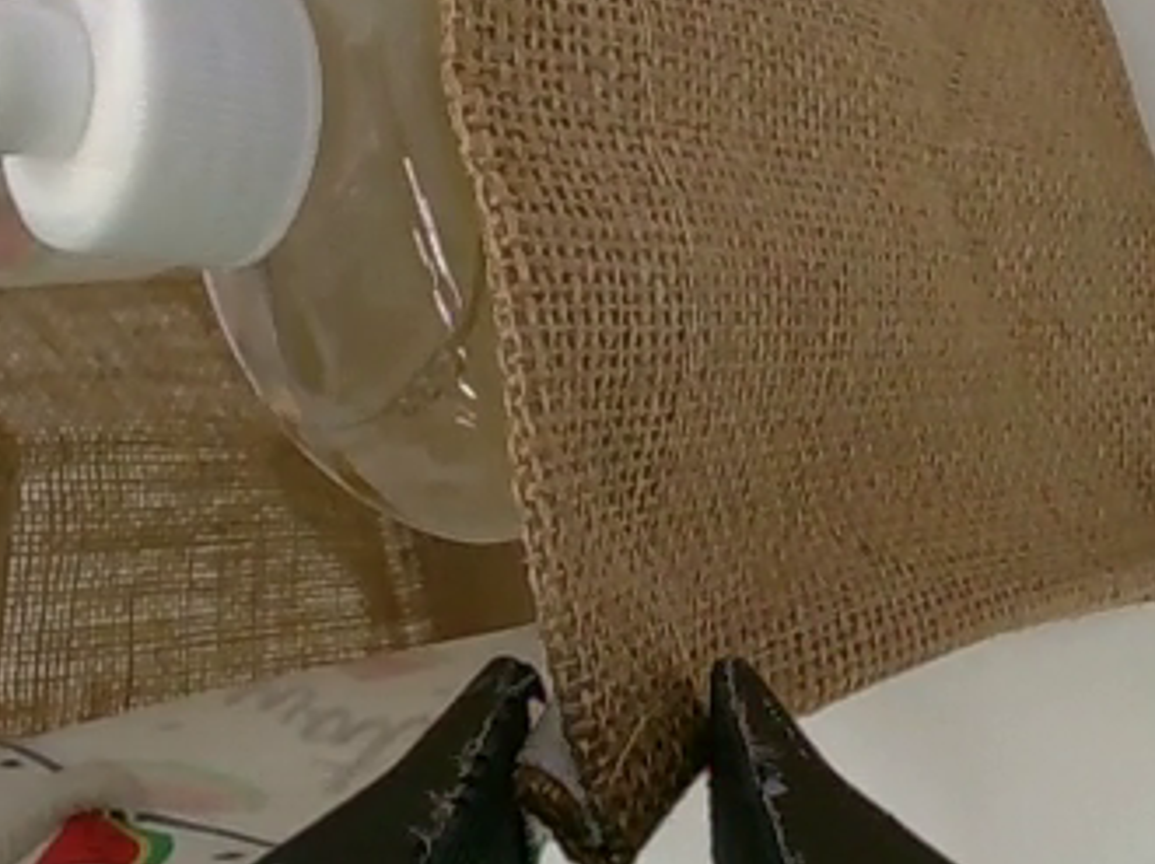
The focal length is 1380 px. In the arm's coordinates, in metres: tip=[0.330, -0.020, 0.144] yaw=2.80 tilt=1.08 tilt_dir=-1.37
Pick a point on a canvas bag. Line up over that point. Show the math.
Canvas bag: at (827, 236)
Where the gripper would land: (1126, 602)
Offset right in the picture ~ 0.007 m, ignoring height (the point only appears left of the landing spot because of the viewpoint)
Offset up in the picture ~ 0.050 m
Picture right, in the arm's axes = (cos(yaw), sin(yaw)) = (cos(2.80), sin(2.80)) = (-0.942, 0.335)
Picture up, in the arm's axes = (-sin(yaw), cos(yaw)) = (-0.335, -0.942)
Move = offset right * picture right + offset up * picture up = 0.007 * (-0.942, 0.335) + 0.050 * (-0.335, -0.942) = (-0.023, -0.045) m
Goal = tip + move = (0.330, -0.020) + (-0.023, -0.045) = (0.307, -0.065) m
Length of the move = sqrt((-0.023)**2 + (-0.045)**2) = 0.051 m
Already lined up (within 0.02 m)? 0.051 >= 0.02, so no
